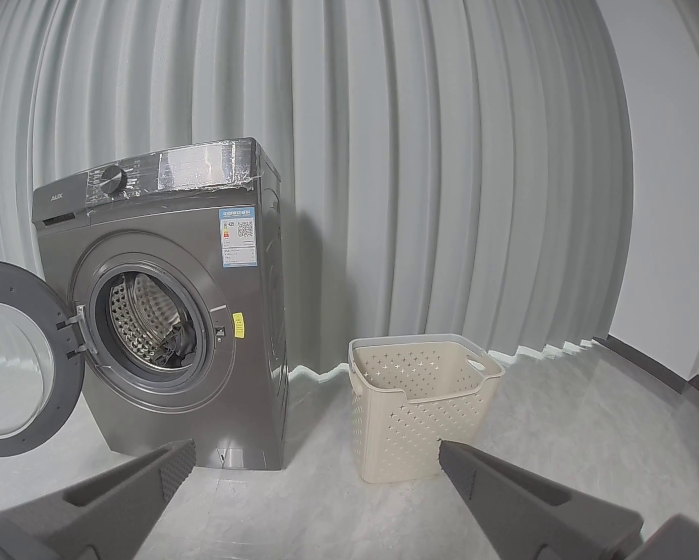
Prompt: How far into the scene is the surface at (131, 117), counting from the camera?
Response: The camera is 75.0 cm from the surface at (131, 117).

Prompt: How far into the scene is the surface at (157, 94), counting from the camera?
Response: The camera is 75.8 cm from the surface at (157, 94).

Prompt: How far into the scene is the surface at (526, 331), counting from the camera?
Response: The camera is 134.7 cm from the surface at (526, 331).

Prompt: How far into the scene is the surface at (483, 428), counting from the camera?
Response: The camera is 82.9 cm from the surface at (483, 428).

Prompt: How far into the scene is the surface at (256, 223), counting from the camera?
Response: The camera is 45.9 cm from the surface at (256, 223).

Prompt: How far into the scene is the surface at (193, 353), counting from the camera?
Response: The camera is 63.4 cm from the surface at (193, 353).

